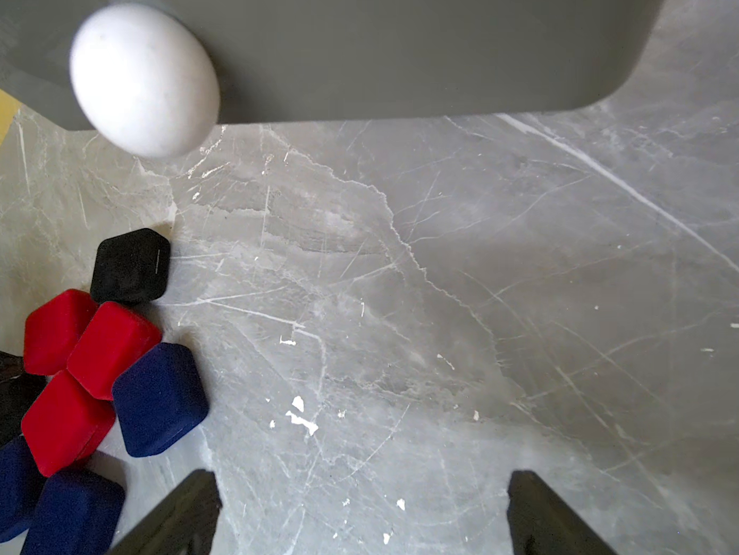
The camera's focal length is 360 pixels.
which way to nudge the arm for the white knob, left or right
left
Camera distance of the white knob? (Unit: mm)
72
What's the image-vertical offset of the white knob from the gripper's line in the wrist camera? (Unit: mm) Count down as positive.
-90
